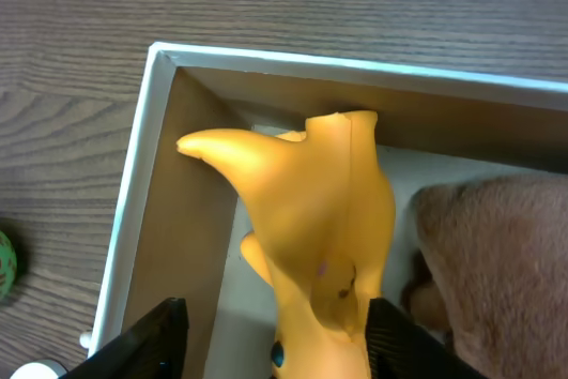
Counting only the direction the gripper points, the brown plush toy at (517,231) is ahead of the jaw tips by 21 mm.
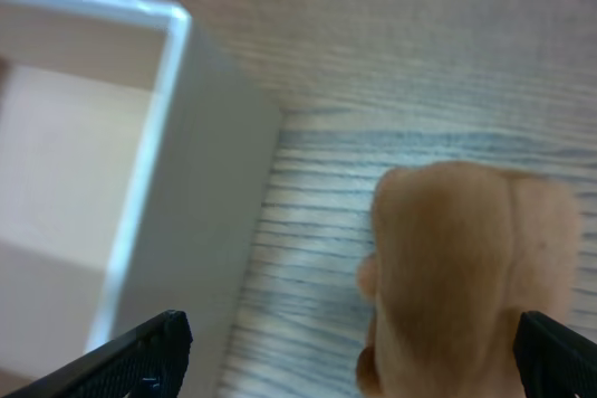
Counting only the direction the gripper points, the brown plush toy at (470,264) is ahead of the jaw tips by 27 mm.
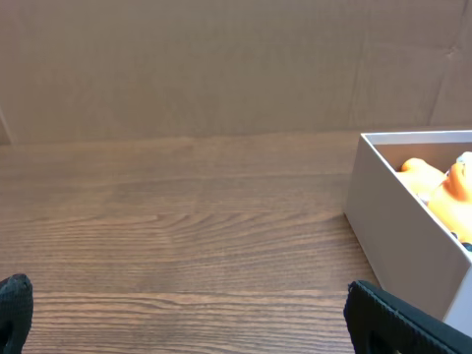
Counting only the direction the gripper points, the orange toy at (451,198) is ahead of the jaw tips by 174 mm.
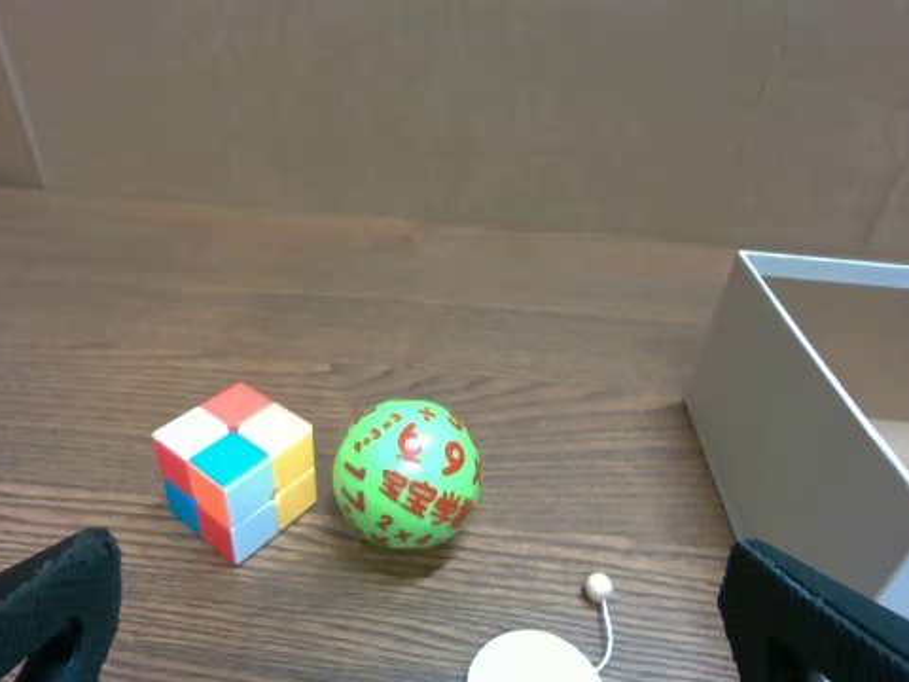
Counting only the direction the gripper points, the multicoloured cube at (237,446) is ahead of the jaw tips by 144 mm.
